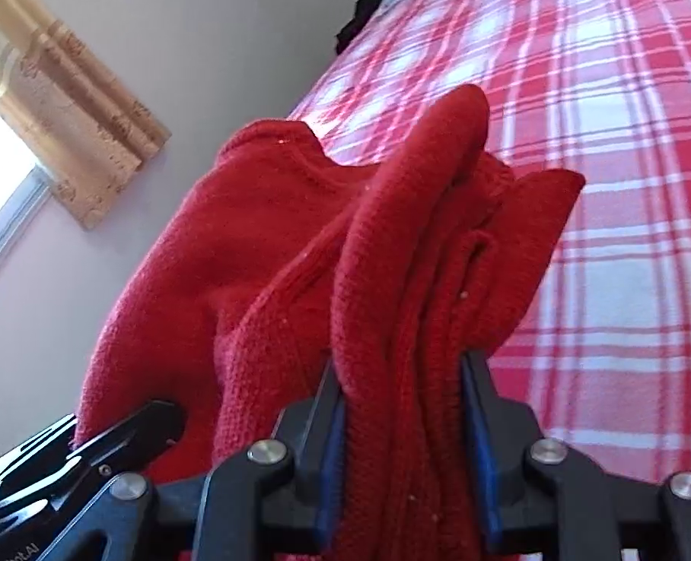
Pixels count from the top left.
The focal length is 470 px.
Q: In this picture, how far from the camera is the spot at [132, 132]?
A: The camera is 1310 mm from the spot at [132, 132].
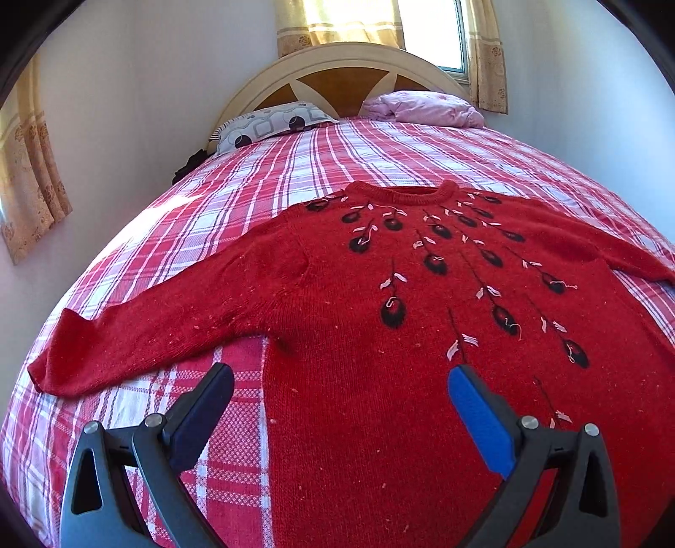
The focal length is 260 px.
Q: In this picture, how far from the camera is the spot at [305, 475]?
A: The camera is 107 mm from the spot at [305, 475].
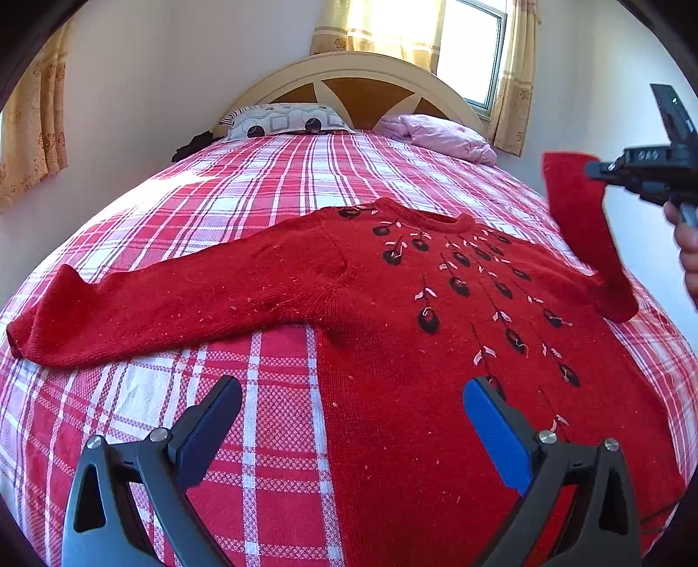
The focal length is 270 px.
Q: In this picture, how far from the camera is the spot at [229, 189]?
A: The camera is 427 mm from the spot at [229, 189].
